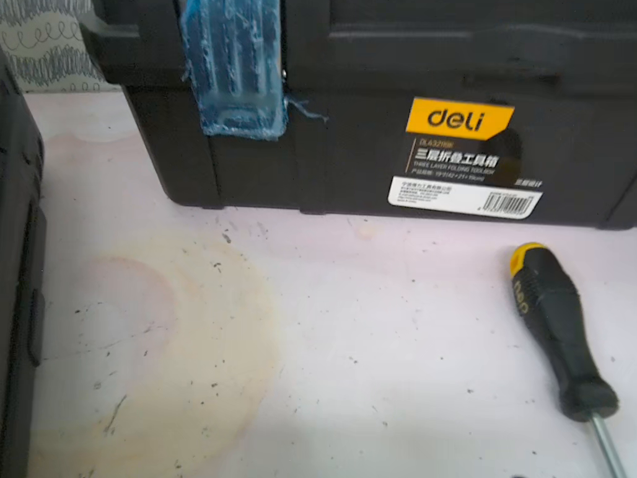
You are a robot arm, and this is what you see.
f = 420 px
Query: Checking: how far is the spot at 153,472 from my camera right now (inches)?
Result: 6.8 inches
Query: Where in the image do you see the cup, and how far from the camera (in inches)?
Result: no cup in this image
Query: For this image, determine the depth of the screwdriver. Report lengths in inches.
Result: 8.0 inches
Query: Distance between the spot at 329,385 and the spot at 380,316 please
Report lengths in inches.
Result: 1.9 inches
